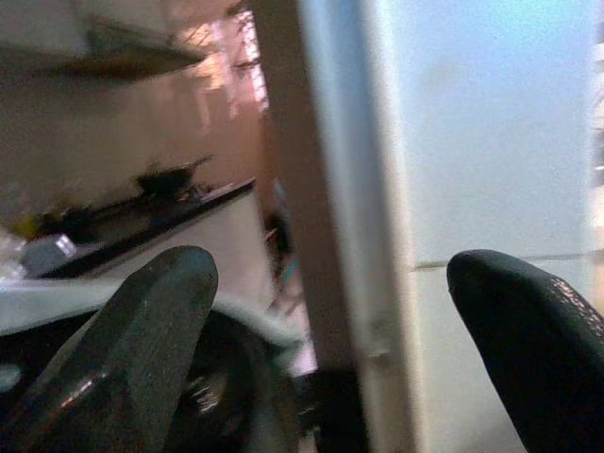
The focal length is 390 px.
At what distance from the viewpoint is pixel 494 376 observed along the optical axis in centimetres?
8.4

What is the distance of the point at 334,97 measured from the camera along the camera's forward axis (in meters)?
0.278

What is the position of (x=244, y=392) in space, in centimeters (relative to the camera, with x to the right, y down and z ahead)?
(-3.5, 9.6, 22.6)

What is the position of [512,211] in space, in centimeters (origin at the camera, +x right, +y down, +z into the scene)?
(15.7, -1.3, 28.8)

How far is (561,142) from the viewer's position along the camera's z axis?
0.879ft

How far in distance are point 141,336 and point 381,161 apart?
0.816ft

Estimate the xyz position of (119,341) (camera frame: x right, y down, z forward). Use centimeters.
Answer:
(-2.9, 1.8, 6.0)

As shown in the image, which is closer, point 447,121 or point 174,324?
point 174,324

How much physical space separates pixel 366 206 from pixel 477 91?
0.113 m

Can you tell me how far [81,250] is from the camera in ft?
3.206

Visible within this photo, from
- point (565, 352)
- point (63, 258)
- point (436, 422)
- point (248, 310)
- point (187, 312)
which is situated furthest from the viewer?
point (63, 258)

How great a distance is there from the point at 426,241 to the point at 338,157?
0.321 ft

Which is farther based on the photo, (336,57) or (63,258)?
(63,258)

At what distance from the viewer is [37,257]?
36.37 inches

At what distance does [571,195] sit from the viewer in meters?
0.277

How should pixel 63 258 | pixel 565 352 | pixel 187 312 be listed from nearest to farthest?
pixel 565 352
pixel 187 312
pixel 63 258

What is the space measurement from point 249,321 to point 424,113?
192 millimetres

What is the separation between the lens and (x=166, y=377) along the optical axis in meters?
0.073

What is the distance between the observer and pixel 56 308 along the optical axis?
0.908 ft

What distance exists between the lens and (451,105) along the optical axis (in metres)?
0.274

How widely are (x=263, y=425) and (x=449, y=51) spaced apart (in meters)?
0.267

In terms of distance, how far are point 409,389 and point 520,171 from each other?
209 mm
